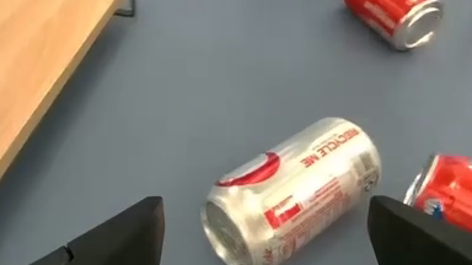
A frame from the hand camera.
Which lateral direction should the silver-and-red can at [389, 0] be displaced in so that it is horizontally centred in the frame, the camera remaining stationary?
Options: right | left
left
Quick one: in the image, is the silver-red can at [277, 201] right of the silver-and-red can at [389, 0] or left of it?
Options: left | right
left
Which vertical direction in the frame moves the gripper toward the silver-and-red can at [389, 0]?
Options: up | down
up
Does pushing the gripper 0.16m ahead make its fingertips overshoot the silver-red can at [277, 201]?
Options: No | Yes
Yes
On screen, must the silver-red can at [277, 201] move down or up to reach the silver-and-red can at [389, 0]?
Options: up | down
up
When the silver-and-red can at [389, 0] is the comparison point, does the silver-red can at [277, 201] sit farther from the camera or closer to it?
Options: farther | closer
closer
